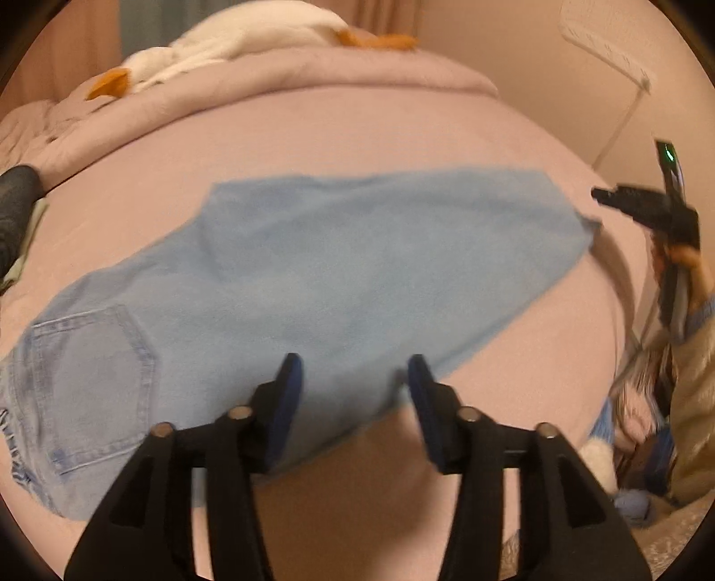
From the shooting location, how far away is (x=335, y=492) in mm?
110

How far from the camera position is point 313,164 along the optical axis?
0.859 feet

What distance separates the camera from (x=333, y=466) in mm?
118

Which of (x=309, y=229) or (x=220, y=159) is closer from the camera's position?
(x=309, y=229)

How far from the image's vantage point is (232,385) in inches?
5.23

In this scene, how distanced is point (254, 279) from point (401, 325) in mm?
97

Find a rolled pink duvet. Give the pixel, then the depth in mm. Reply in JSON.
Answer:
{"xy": [312, 75], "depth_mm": 405}

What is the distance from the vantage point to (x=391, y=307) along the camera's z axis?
0.560ft

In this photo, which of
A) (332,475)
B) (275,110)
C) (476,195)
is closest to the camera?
(332,475)

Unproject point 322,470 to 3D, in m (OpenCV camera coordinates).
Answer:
(-0.018, 0.091, 0.116)

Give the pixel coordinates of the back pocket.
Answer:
(93, 366)

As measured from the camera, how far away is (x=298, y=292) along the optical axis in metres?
0.166

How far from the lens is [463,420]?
0.073m

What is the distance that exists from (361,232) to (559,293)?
188 mm

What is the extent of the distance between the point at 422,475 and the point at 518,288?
0.158 m

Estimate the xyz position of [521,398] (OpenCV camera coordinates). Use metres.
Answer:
(0.107, 0.071, 0.147)

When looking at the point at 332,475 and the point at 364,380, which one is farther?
the point at 364,380

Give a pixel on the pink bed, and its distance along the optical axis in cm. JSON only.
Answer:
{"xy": [357, 133], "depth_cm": 31.5}

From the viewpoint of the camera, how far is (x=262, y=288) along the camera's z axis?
16.4 centimetres

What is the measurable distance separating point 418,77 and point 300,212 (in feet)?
1.891
